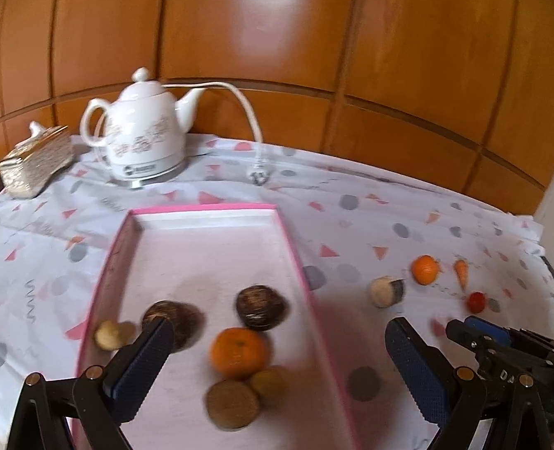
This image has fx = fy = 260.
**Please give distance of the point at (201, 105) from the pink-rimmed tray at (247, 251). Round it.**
Best guess: 36 cm.

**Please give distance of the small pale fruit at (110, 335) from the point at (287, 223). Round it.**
Best guess: 25 cm.

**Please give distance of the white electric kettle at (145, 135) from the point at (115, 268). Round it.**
Best guess: 22 cm.

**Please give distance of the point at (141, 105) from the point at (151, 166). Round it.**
Best guess: 10 cm.

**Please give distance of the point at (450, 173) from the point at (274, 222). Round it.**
Best guess: 48 cm.

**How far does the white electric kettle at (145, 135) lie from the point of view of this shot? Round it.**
Depth: 34 cm.

